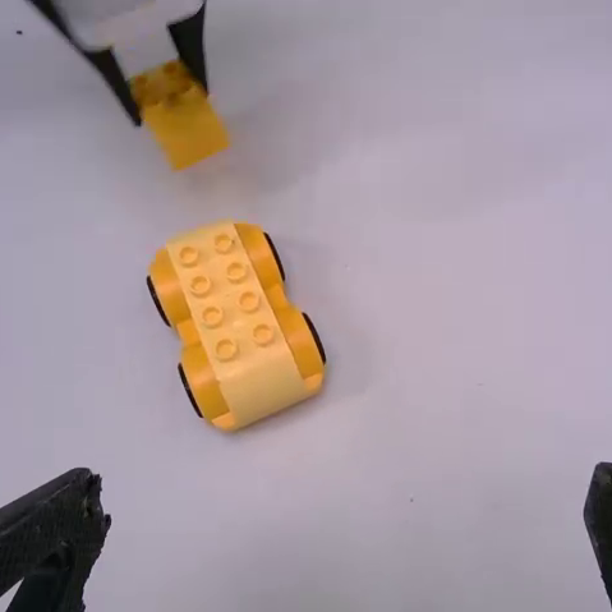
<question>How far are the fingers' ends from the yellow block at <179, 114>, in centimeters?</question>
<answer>21.6 cm away.</answer>
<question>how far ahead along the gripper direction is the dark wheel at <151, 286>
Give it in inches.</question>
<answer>5.3 in from the fingertips.</answer>
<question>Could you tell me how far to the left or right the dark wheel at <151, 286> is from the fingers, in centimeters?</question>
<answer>From here, 8.6 cm left.</answer>
